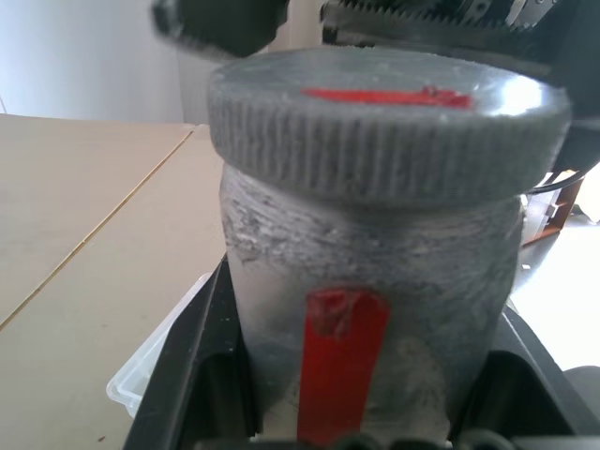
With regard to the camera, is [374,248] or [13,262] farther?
[13,262]

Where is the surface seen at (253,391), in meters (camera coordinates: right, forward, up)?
(-0.008, 0.065, -0.029)

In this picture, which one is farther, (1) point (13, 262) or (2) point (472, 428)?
(1) point (13, 262)

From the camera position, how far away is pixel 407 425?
61 millimetres

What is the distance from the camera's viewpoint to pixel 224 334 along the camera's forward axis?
0.200 ft

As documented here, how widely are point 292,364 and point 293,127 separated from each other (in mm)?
36

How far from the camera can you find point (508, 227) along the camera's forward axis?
0.059 meters

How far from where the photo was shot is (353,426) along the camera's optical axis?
0.197ft

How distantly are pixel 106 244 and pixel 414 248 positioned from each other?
340 millimetres

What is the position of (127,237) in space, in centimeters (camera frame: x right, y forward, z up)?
(-16.2, 34.5, -1.0)

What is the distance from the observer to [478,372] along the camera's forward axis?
2.44 inches

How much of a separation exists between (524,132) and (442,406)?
1.78 inches

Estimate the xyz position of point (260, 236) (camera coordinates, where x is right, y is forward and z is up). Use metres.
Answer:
(-0.006, 0.056, -0.002)

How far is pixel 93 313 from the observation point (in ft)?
0.859

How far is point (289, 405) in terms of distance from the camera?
0.200 ft

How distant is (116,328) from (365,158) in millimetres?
252

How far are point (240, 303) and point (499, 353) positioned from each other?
0.144 ft

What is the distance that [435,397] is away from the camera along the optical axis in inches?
2.36

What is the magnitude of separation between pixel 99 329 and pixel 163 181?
23.7 centimetres

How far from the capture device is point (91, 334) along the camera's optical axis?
0.245 m

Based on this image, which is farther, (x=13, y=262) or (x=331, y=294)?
(x=13, y=262)
